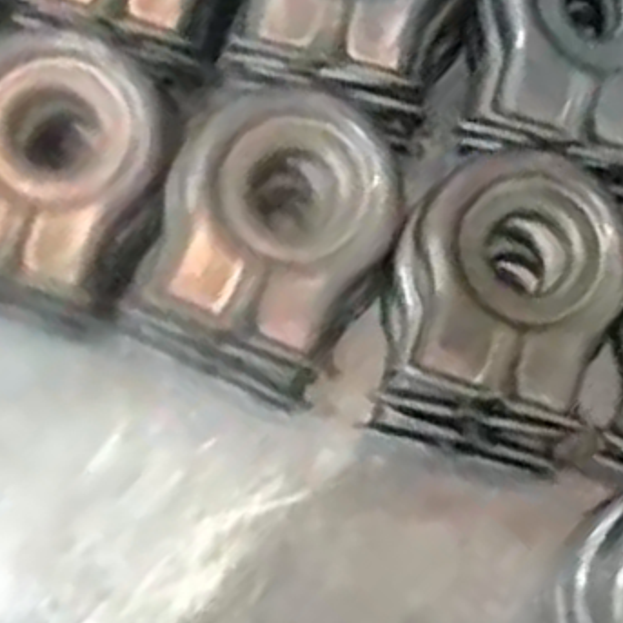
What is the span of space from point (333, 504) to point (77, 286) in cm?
16.1

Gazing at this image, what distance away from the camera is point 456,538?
61.4 cm

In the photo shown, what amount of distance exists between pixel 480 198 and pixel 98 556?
9.86 inches

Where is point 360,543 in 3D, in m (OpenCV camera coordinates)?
(0.024, 0.113, 0.618)

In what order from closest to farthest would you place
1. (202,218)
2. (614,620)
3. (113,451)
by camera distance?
(614,620) < (202,218) < (113,451)

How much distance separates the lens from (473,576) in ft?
2.005

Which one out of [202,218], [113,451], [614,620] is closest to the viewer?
[614,620]

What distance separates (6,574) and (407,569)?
0.628 feet

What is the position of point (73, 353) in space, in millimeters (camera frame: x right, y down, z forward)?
(-117, 20, 643)

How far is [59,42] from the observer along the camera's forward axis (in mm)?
592

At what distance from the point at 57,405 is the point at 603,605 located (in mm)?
286

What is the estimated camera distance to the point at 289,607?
61.6 centimetres

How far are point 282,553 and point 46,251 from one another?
18.2 cm

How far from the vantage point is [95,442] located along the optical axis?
630mm

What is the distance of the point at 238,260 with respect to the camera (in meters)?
0.567

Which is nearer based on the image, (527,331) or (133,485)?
(527,331)

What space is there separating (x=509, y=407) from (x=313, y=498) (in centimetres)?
12.2

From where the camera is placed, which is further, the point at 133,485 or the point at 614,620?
the point at 133,485

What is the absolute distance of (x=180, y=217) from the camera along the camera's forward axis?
57.6 cm

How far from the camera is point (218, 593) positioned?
612 mm

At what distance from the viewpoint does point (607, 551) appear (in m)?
0.519

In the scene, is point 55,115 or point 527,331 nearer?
point 527,331

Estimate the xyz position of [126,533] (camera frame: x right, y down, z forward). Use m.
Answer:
(-0.088, 0.106, 0.621)
